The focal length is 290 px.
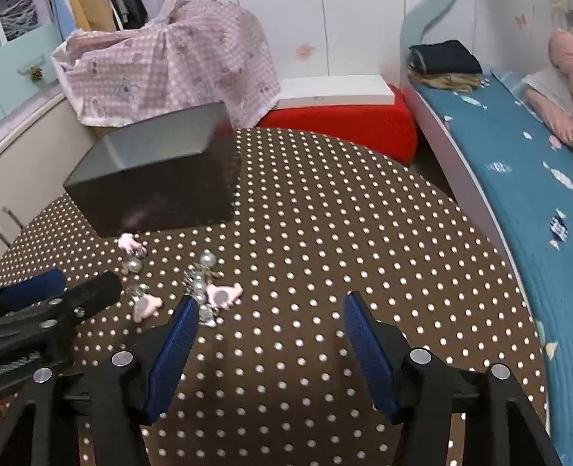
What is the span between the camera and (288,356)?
0.154m

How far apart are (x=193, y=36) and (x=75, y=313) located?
86.4 centimetres

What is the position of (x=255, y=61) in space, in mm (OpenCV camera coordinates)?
(-118, -713, 1058)

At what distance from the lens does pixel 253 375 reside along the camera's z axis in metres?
0.149

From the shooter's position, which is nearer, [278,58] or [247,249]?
[247,249]

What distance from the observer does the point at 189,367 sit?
154 mm

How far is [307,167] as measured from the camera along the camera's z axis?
27.0 centimetres

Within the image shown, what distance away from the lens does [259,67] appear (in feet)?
3.556

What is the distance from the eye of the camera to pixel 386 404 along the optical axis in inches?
2.60

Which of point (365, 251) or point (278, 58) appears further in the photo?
point (278, 58)

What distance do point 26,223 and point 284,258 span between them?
0.848m

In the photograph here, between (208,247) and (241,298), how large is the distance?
2.18 inches

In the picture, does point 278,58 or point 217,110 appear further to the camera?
point 278,58

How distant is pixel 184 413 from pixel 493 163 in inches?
36.08

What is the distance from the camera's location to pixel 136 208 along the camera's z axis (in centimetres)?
21.7

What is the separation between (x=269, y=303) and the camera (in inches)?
7.06

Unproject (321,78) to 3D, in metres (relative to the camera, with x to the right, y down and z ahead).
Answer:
(0.183, -0.773, 1.307)

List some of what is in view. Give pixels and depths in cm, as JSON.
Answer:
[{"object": "trinkets", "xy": [207, 289], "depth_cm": 18.5}]
